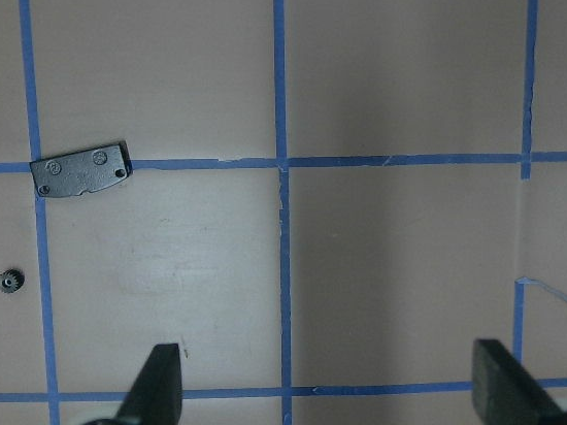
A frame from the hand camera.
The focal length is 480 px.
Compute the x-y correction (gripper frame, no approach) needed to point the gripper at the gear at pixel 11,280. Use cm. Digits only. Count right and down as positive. (-28.4, 7.6)
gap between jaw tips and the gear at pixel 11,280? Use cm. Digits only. 41.9
